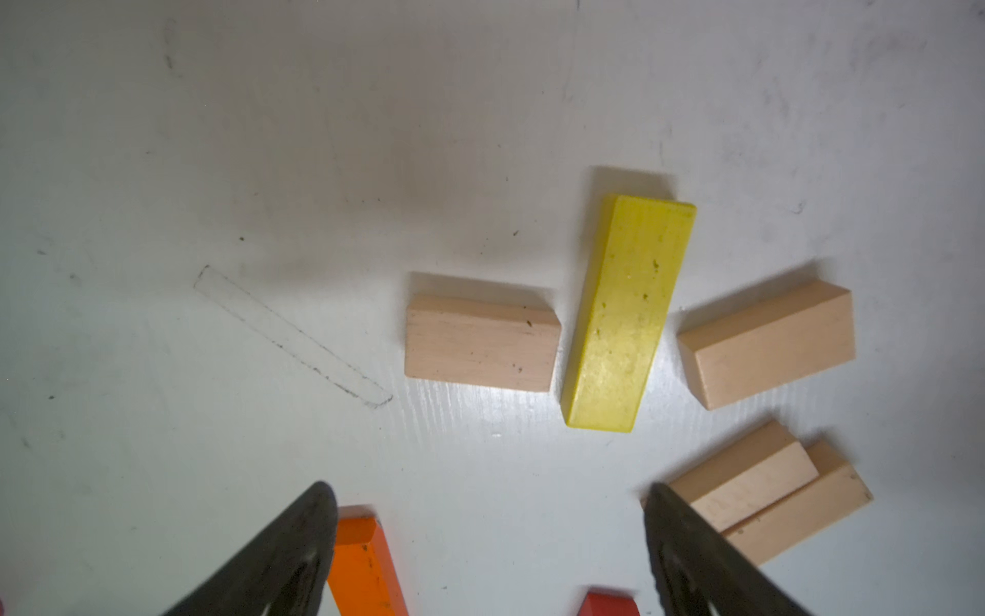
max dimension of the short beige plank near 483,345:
58 mm.
